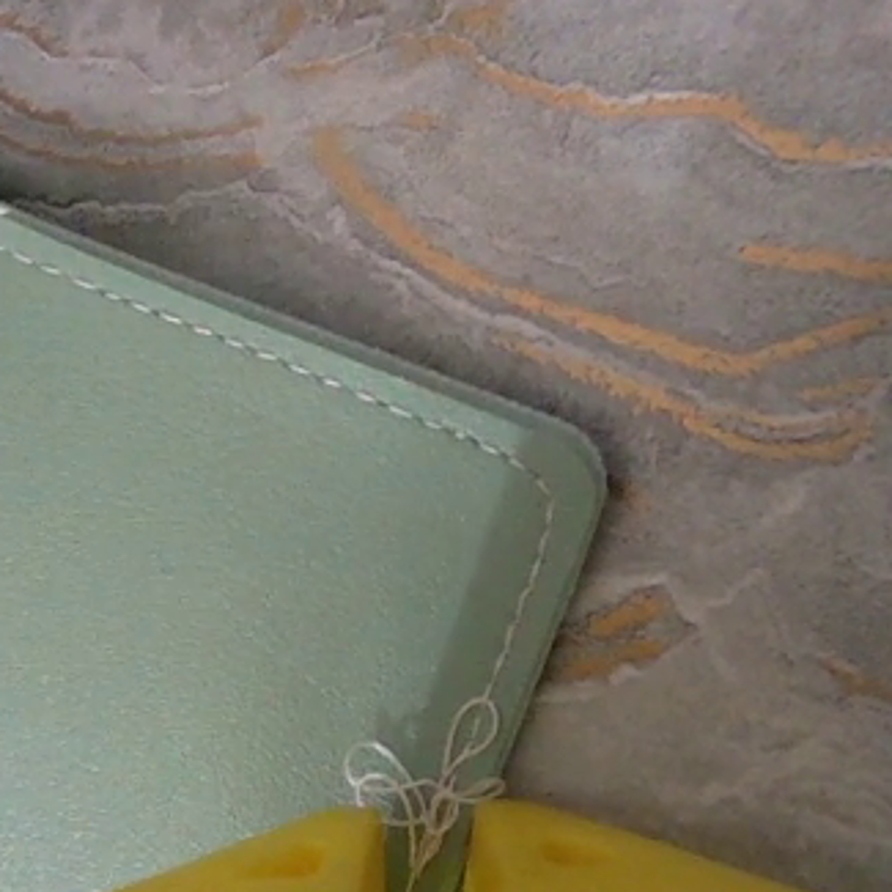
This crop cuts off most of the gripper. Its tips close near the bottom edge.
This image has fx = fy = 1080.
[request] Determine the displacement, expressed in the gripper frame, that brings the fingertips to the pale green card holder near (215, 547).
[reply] 0.8 inches to the left, then 0.9 inches up, then 0.5 inches forward.
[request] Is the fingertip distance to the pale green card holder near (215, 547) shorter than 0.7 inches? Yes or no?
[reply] No.
